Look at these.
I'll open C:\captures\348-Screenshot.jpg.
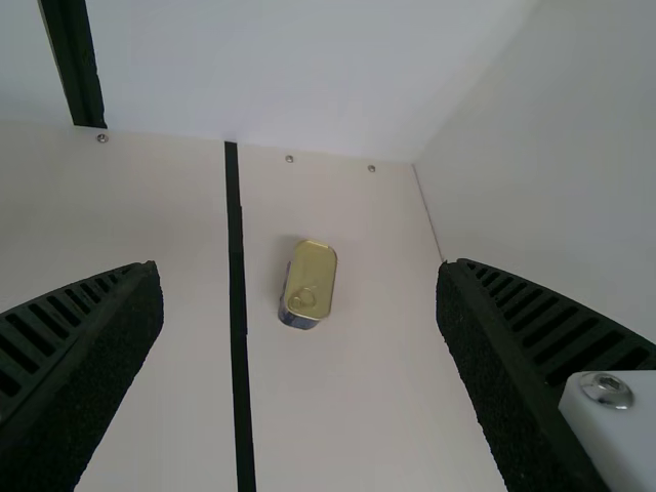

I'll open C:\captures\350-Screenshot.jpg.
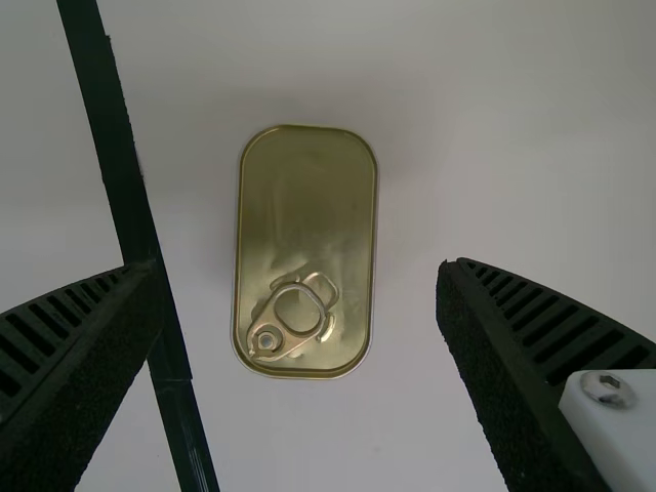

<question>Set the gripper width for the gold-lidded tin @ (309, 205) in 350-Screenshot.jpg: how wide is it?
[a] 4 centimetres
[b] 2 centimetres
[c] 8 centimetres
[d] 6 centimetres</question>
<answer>d</answer>
